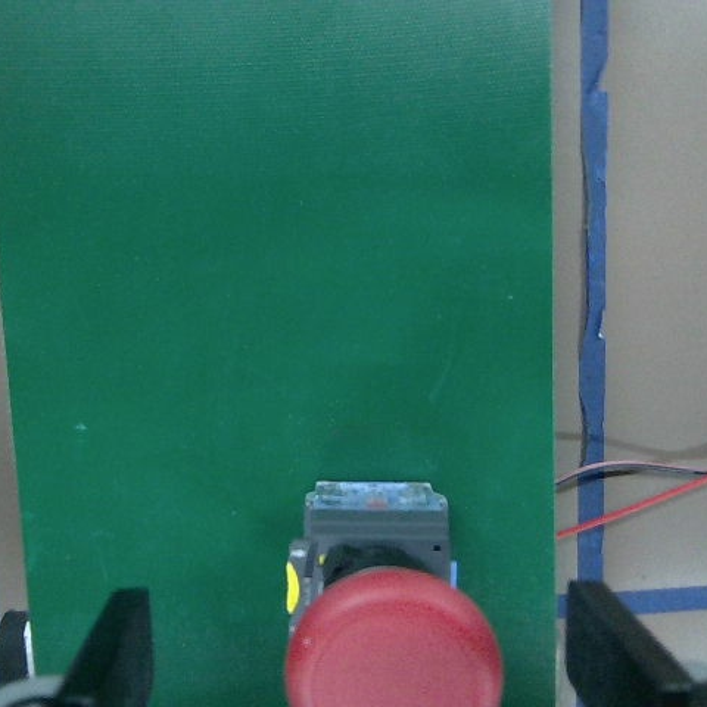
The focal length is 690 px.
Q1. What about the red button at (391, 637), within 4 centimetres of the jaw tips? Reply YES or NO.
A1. YES

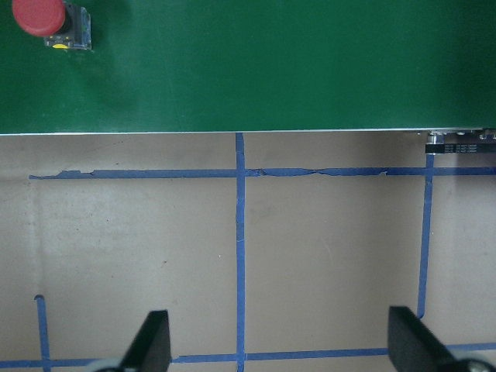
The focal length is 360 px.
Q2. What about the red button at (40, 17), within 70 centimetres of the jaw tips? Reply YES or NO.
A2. YES

